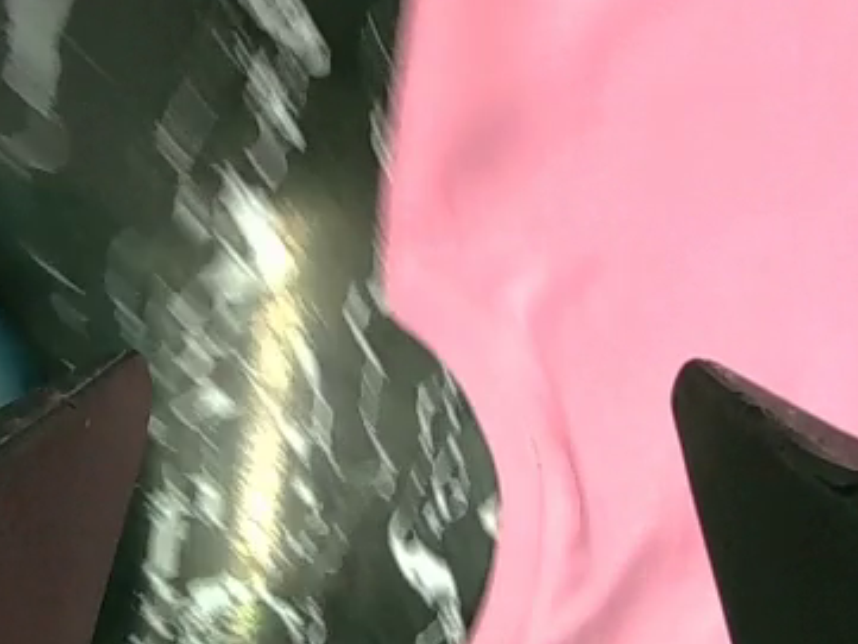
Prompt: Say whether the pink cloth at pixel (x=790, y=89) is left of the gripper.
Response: Nope.

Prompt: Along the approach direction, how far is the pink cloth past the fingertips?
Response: About 174 millimetres.

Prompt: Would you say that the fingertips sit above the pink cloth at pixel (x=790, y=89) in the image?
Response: Nope.

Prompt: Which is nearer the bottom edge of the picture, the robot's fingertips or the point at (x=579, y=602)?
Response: The point at (x=579, y=602).

